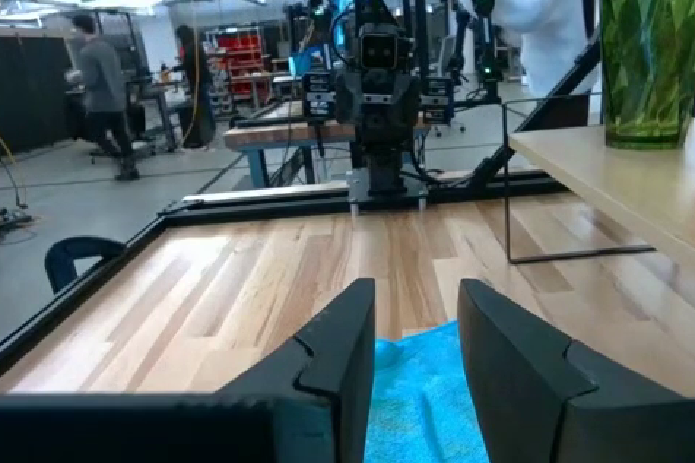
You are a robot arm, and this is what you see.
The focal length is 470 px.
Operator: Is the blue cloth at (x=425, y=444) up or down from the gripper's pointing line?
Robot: Down
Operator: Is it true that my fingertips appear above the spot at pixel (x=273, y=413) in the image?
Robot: Yes
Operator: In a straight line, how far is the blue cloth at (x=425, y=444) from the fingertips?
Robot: About 21.9 cm
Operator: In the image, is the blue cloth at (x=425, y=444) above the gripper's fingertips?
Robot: No
